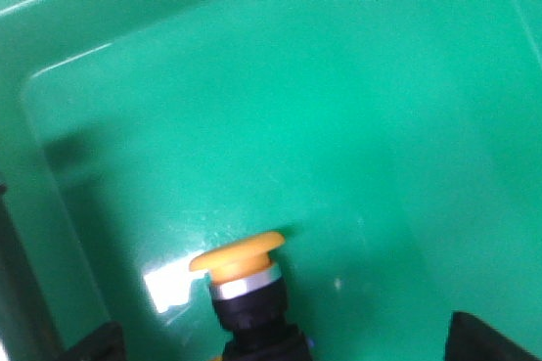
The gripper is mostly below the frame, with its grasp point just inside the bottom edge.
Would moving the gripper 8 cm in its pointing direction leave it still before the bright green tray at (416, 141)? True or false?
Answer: True
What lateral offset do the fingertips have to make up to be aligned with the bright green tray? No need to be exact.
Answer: Right: 6 cm
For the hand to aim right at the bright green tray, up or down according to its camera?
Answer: Up
